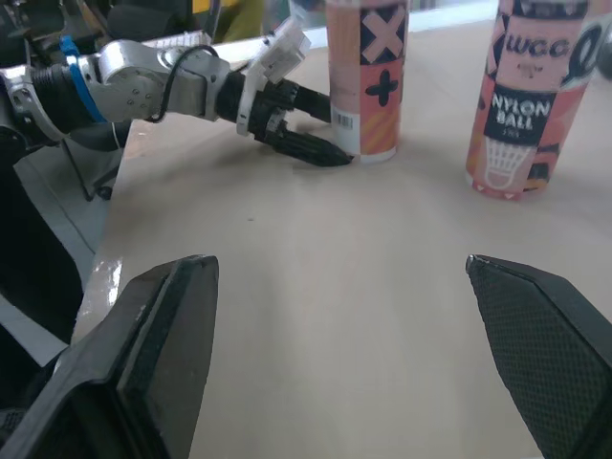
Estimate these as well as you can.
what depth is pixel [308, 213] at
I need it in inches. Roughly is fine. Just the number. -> 13
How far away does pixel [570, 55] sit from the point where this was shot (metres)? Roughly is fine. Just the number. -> 0.22
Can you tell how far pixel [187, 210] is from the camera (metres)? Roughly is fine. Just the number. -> 0.34
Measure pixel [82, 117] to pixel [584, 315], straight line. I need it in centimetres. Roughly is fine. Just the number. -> 39
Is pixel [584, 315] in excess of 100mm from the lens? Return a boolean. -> False
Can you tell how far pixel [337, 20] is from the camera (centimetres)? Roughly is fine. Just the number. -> 28
